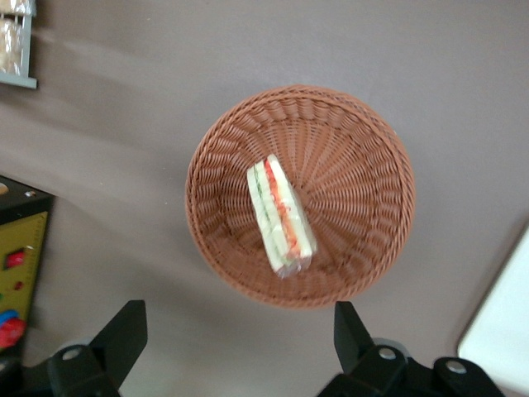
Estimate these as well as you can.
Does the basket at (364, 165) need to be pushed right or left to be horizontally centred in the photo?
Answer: Left.
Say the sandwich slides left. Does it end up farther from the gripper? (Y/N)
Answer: N.
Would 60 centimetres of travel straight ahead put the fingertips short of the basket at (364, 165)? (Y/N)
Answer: N.
